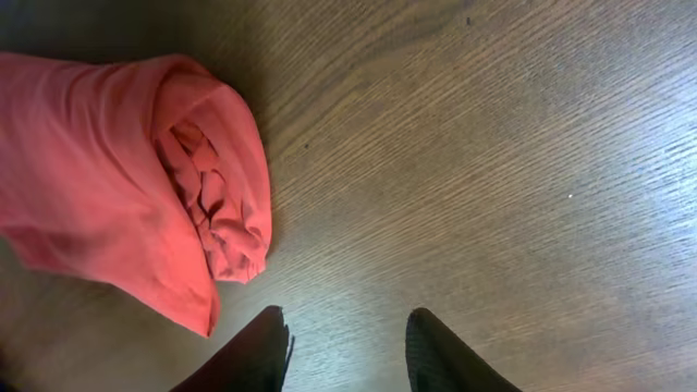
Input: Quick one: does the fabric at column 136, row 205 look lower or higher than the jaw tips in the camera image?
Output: higher
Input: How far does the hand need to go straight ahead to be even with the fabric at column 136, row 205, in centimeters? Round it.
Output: 12
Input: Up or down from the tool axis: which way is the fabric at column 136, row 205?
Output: down
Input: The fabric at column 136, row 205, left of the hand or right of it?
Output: left
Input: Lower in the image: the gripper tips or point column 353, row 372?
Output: point column 353, row 372
